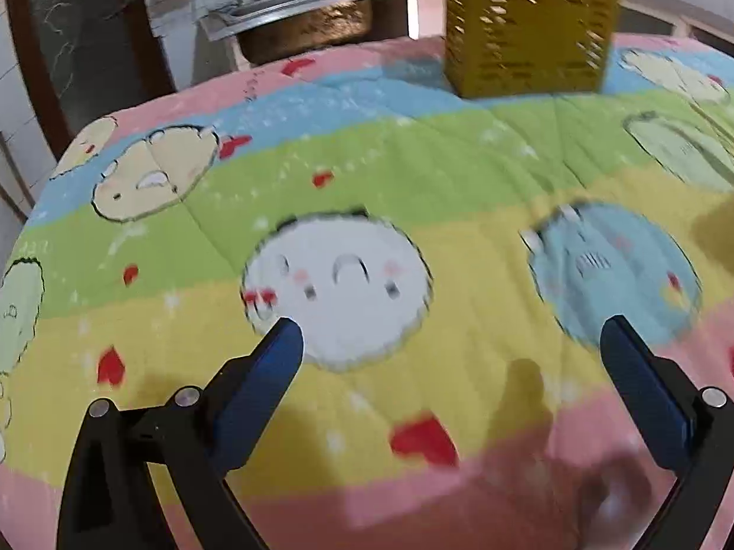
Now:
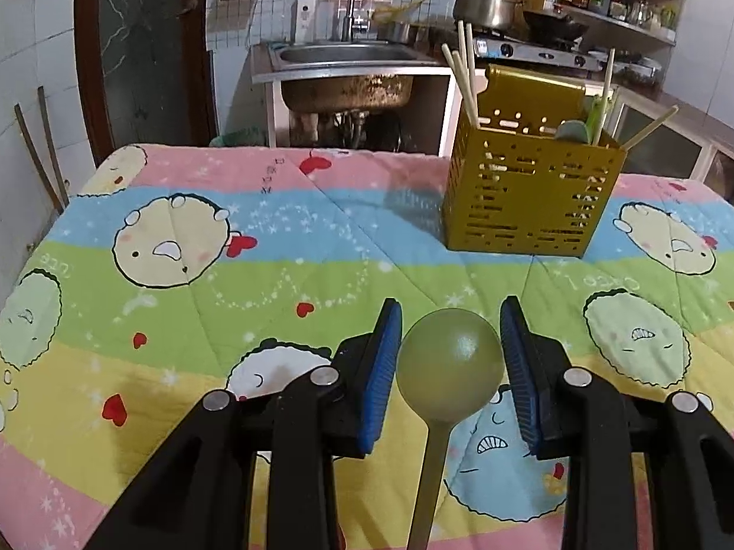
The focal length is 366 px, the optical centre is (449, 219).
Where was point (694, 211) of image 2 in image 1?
[692, 58]
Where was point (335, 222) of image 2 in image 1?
[335, 99]
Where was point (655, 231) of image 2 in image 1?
[663, 71]
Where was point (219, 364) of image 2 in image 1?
[231, 264]
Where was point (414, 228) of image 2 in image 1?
[422, 87]
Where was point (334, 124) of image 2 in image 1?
hidden
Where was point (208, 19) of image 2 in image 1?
[150, 6]
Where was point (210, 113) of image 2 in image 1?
hidden
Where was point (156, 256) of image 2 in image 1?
[141, 189]
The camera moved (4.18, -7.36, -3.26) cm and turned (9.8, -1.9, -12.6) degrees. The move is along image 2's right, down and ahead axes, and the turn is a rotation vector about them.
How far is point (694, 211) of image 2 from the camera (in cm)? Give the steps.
Same point in image 1: (692, 58)
Lens distortion: too large to triangulate
Depth: about 48.8 cm
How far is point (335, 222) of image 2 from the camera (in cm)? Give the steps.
Same point in image 1: (335, 99)
Lens distortion: too large to triangulate
Depth: about 34.8 cm
